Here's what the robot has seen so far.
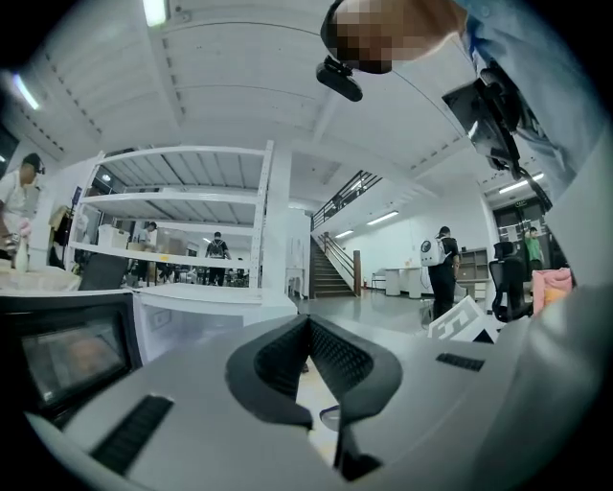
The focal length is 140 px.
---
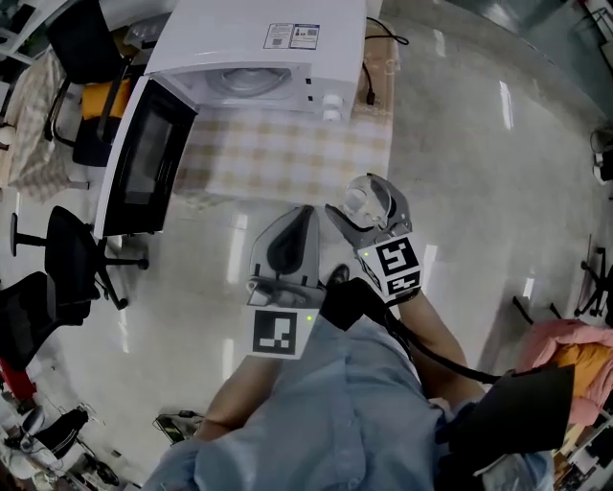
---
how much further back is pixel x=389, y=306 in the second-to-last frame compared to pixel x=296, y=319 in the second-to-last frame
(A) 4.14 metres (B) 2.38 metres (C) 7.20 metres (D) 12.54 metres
(B)
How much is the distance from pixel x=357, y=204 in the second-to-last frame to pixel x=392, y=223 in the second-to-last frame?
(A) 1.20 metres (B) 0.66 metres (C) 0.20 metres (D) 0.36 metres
(A)
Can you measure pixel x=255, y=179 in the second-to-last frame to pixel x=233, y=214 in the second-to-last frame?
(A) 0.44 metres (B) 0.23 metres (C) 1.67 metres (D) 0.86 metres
(A)
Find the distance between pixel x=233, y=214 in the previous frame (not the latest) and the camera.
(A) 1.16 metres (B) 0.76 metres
(A)
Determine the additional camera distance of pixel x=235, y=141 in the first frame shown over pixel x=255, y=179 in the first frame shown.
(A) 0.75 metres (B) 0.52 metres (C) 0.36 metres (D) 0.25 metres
(D)
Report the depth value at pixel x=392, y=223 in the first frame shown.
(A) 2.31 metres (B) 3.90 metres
(B)
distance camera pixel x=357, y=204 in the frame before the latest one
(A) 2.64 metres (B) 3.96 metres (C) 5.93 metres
(B)
